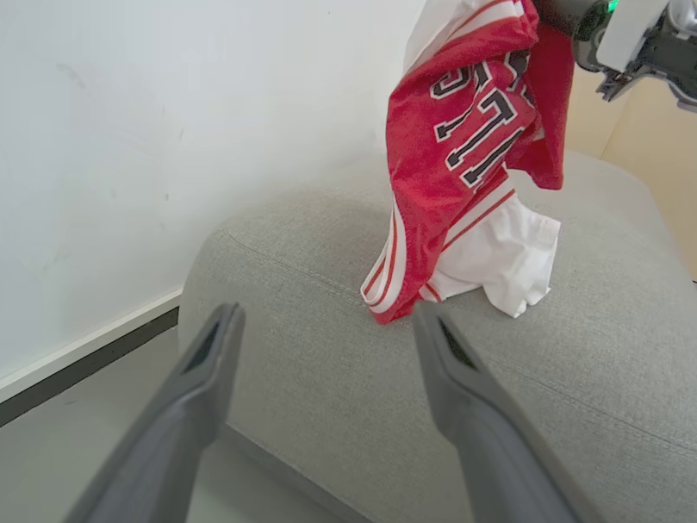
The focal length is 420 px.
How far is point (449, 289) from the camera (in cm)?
37.2
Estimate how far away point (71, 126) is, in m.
0.488
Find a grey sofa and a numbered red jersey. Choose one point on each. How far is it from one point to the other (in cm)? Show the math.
Grey sofa: pixel (585, 365), depth ≈ 33.1 cm
Numbered red jersey: pixel (473, 125), depth ≈ 30.2 cm
Difference across the image ≈ 20.7 cm
Depth difference = 33.1 - 30.2 = 2.9 cm
Distance = √(difference across the image² + depth difference²) = √(20.7² + 2.9²) = 20.9 cm
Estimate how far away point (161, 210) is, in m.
0.663
